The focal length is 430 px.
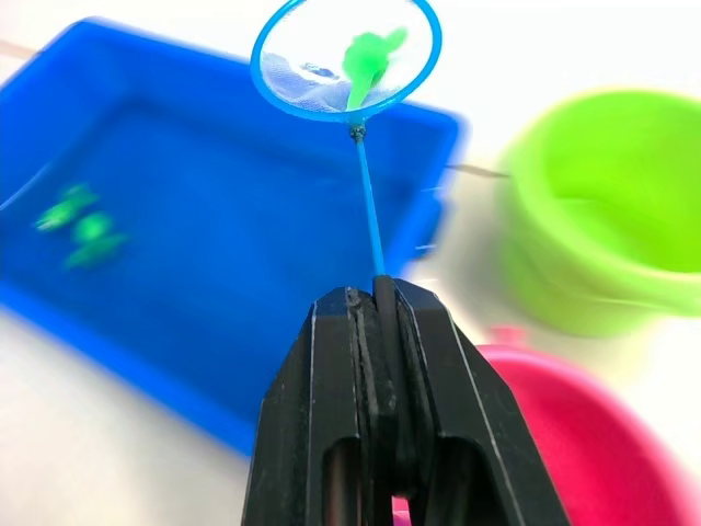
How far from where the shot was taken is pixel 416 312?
7.1 centimetres

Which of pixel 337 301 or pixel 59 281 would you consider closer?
pixel 337 301

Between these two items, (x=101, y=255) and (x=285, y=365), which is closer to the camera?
(x=285, y=365)

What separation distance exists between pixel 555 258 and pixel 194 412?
15.9 cm

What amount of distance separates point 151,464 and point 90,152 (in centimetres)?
22.8

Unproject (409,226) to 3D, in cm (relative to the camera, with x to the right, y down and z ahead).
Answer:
(2.7, -1.5, 19.7)

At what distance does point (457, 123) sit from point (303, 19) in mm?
89

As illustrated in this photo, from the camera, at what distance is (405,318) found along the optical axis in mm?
74

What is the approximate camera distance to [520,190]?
0.183 meters

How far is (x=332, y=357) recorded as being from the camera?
0.063 meters

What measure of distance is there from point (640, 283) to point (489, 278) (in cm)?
9.0

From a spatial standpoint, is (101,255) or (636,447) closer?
(636,447)

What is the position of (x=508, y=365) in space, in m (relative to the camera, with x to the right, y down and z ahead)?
(0.064, 0.043, 0.172)

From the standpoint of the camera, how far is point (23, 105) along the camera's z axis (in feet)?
0.920

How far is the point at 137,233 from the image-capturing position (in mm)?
280

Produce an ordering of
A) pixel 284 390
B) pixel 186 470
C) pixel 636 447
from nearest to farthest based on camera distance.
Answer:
pixel 284 390
pixel 636 447
pixel 186 470

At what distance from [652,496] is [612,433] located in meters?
0.022

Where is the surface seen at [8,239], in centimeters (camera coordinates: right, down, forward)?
(-22.8, -1.4, 28.2)

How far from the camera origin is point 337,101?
16.7 cm

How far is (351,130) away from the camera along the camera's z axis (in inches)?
6.78

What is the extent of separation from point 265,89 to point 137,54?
0.182m

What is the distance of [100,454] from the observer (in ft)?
0.731

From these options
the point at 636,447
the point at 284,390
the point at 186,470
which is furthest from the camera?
the point at 186,470
